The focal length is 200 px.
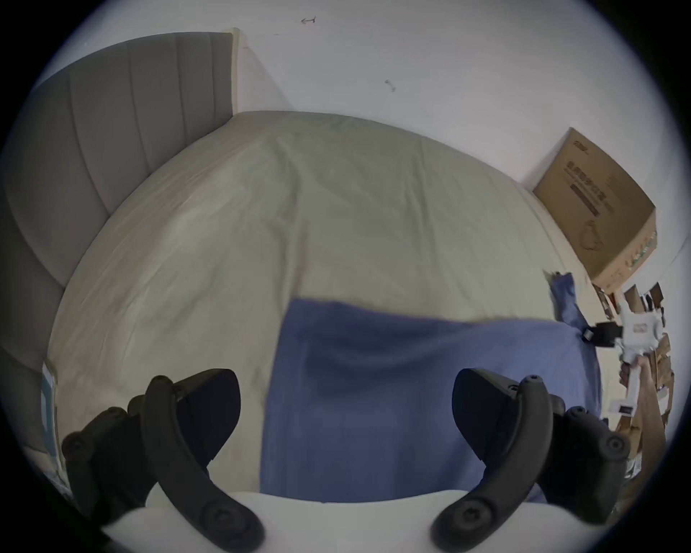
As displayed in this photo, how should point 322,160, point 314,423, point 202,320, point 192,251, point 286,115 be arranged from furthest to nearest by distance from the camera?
point 286,115 → point 322,160 → point 192,251 → point 202,320 → point 314,423

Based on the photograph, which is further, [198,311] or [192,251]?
[192,251]

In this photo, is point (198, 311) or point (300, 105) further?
point (300, 105)

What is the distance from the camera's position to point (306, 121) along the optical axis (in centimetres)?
50.7

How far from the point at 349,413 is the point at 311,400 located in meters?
0.031

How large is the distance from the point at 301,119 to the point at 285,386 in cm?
71.0

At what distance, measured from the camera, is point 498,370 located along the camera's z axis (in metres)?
0.175

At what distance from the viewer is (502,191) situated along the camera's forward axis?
1.672 feet

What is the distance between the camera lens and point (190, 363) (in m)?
0.131

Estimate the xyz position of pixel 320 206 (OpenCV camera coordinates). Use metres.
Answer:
(-0.034, -0.095, 0.263)

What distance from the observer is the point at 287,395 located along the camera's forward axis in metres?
0.135

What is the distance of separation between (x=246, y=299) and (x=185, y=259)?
0.318ft

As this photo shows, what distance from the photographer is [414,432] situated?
0.133m

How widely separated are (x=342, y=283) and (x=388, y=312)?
2.09 inches

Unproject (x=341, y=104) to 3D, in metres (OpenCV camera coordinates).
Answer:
(-0.017, -0.647, 0.589)

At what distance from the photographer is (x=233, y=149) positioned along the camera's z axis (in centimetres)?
34.3

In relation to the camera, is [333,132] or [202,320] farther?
[333,132]

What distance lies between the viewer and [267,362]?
0.487 feet

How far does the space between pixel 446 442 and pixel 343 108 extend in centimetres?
92.2

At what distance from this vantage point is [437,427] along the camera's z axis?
13.7cm

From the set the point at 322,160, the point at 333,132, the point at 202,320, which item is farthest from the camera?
the point at 333,132

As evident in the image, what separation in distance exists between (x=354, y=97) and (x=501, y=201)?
24.34 inches

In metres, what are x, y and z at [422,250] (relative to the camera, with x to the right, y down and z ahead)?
(0.099, -0.035, 0.251)
